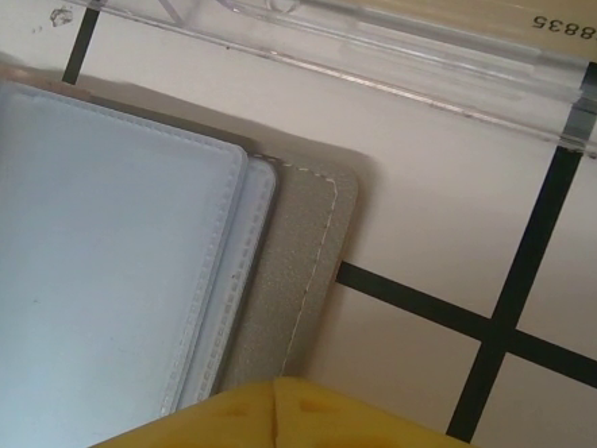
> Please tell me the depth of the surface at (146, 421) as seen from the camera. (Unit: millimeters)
97
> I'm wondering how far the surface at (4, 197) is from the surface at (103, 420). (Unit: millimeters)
49
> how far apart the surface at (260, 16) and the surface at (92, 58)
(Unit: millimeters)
40
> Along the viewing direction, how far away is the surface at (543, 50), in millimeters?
86
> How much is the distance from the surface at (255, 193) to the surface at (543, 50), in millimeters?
53
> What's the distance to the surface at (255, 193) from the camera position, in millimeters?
98
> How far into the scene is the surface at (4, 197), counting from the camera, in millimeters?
106
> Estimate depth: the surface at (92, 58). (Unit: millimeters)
113
